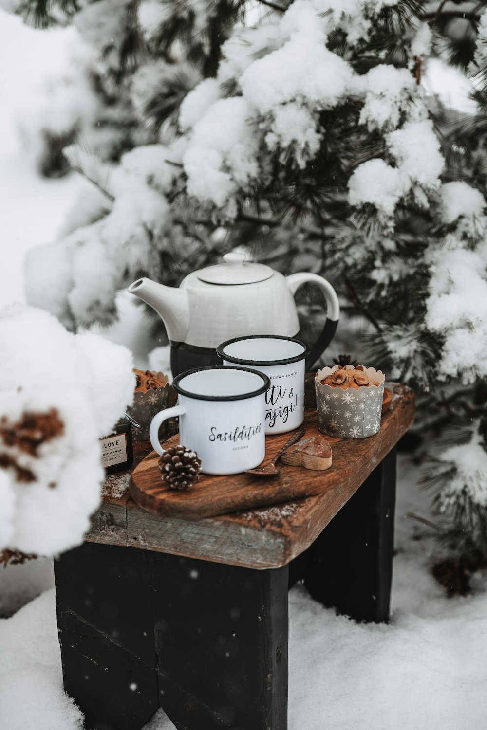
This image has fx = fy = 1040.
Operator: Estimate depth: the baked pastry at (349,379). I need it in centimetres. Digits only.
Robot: 105.1
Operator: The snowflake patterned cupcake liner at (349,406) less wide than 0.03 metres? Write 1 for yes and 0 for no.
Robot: 0
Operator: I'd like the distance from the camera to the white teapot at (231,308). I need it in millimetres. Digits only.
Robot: 1113
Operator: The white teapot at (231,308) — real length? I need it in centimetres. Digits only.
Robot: 22.5
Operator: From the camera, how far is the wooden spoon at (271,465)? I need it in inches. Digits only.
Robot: 38.5
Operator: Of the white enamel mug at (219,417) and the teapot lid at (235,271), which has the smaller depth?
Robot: white enamel mug
